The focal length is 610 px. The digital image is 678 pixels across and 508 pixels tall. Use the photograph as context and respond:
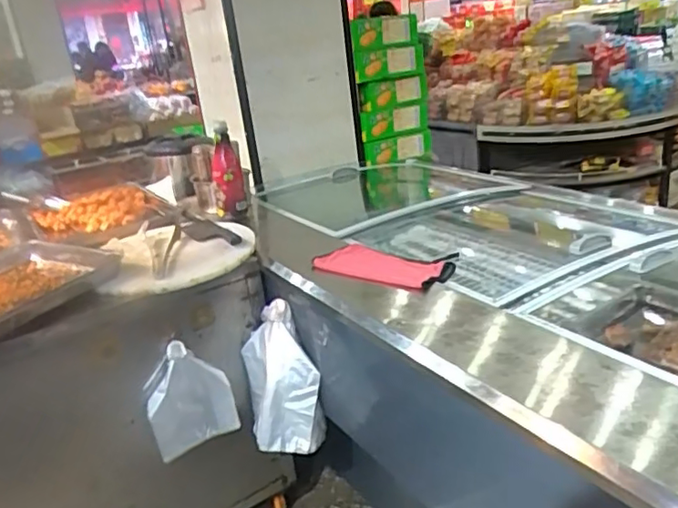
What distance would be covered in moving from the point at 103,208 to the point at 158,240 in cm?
57.8

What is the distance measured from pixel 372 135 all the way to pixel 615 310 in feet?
3.78

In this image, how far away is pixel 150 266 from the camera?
1509 millimetres

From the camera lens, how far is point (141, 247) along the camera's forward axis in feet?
5.25

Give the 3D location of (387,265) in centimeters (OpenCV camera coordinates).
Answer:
(10.8, 2.5, 135.3)

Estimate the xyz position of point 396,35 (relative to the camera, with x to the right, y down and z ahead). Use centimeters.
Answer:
(22.2, -83.9, 233.2)

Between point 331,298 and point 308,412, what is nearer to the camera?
point 331,298

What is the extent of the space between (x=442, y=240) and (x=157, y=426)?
1.33 m

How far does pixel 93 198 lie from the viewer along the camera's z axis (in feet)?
7.04

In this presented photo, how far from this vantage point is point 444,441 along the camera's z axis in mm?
1303

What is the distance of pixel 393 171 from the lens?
231.8 centimetres

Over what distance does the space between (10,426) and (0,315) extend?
245 millimetres

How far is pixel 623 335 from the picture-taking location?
1417mm

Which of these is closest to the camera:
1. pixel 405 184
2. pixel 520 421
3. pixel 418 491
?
pixel 520 421

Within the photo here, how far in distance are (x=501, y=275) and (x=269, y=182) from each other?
936 mm

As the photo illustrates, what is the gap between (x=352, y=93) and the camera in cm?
225.0

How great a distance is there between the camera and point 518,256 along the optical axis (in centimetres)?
202.2

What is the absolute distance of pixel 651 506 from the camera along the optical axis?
2.176 ft

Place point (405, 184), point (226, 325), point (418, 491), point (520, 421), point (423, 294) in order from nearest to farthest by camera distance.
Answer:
point (520, 421)
point (423, 294)
point (418, 491)
point (226, 325)
point (405, 184)

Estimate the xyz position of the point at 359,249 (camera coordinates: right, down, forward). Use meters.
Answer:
(0.048, -0.010, 1.425)

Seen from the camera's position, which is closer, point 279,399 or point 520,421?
point 520,421

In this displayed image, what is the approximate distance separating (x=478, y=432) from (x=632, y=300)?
67.4 cm

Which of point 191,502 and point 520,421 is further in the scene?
point 191,502
